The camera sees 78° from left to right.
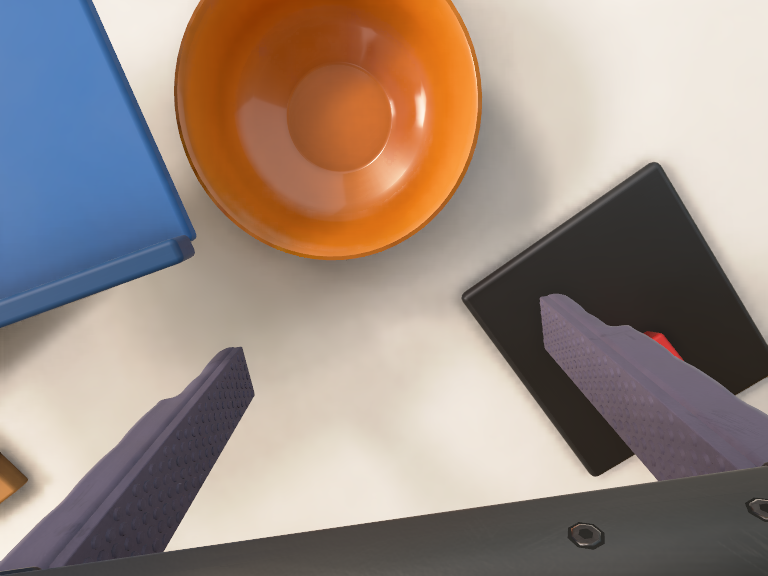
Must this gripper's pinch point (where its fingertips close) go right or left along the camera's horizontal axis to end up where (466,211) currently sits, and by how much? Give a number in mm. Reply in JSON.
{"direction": "right", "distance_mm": 39}

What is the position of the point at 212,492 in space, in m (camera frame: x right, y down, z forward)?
(-0.107, 0.127, 0.295)

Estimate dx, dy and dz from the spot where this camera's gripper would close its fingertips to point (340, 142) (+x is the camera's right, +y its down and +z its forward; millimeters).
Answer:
(-26, -98, 29)

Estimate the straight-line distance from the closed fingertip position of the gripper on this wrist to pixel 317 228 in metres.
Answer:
0.067

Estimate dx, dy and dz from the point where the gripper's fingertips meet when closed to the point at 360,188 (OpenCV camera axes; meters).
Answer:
(-0.016, -0.075, 0.030)

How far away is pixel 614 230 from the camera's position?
24.3 cm

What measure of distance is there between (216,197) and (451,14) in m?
0.118

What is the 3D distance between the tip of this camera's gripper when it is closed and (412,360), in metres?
0.067

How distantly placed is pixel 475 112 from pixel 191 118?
0.116 m

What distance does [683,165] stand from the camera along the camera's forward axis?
24.2cm

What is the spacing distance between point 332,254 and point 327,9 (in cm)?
11.0

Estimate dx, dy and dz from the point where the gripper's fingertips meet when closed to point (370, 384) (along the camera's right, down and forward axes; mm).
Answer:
(-12, 30, 69)

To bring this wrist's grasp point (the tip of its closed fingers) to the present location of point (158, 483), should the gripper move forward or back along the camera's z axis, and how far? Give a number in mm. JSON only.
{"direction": "back", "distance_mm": 79}

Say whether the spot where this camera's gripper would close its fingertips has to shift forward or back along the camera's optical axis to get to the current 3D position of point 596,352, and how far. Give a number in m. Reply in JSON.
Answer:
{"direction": "back", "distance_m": 0.061}

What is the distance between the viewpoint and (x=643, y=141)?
0.786 feet

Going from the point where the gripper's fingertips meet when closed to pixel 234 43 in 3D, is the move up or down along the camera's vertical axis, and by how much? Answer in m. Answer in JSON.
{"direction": "up", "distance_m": 0.132}

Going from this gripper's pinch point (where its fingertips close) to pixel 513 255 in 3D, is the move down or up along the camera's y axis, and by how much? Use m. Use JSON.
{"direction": "up", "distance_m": 0.043}

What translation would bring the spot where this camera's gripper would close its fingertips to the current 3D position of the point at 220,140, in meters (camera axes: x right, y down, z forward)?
(-0.078, -0.092, 0.007)

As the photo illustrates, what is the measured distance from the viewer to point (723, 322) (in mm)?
254

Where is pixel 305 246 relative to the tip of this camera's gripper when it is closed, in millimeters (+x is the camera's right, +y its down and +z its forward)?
(-38, -44, 1)
